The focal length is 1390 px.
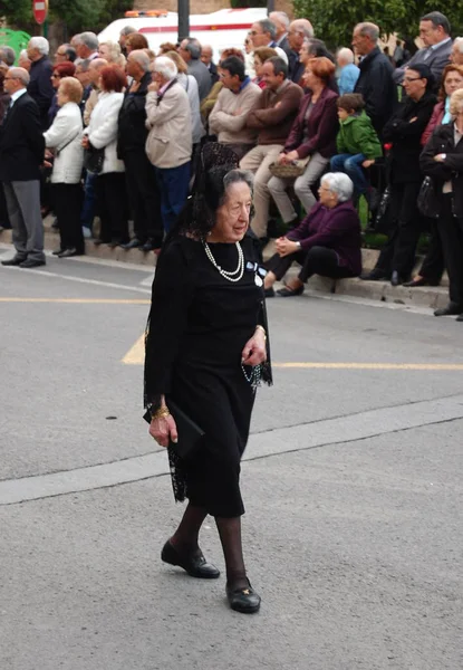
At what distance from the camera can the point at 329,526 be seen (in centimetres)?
628

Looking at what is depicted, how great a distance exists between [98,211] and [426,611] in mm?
11584

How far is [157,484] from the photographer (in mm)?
6902

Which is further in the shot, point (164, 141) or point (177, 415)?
point (164, 141)

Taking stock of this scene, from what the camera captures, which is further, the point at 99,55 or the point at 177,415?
the point at 99,55

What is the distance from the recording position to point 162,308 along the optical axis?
534cm

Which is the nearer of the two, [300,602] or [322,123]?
[300,602]

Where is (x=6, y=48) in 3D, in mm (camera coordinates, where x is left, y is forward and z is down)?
(3197, 19734, -4060)

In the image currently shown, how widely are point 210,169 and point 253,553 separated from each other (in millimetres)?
1699

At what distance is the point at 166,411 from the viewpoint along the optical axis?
536cm

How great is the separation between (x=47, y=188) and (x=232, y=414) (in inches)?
496

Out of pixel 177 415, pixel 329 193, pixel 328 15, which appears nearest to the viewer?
pixel 177 415

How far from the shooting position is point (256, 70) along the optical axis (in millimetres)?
14617

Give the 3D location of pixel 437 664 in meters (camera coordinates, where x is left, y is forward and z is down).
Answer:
(-0.71, 4.80, 1.14)

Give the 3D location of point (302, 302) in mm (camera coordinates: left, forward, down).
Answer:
(-661, 12875, -305)

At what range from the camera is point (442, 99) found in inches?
480

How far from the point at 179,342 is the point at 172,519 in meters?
1.29

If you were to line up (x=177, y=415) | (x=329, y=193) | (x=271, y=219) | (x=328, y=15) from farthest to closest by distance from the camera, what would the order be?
(x=328, y=15), (x=271, y=219), (x=329, y=193), (x=177, y=415)

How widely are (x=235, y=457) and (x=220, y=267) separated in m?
0.74

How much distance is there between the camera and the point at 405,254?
42.7ft

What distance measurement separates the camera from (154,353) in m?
5.34

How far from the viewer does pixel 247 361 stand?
5.39m

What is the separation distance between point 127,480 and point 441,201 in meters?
5.98
